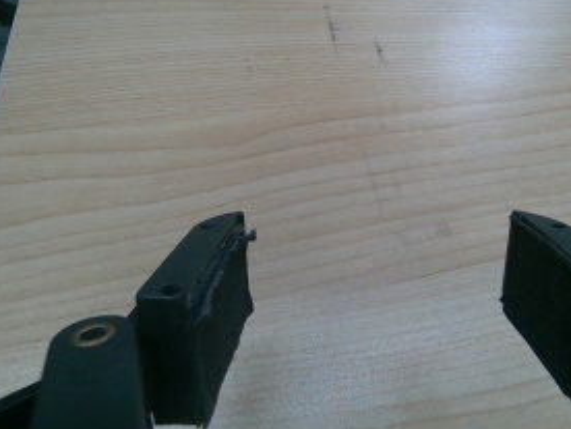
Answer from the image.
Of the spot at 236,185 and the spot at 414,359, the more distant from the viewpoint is the spot at 236,185.
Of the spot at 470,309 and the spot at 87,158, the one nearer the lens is the spot at 470,309.
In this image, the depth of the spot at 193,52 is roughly 21.5 cm.
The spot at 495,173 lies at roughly 17.4 cm from the camera.
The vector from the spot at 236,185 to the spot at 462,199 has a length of 8.7 cm.
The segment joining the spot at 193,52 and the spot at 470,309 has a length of 16.6 cm.
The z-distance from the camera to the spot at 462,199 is 16.8 cm.
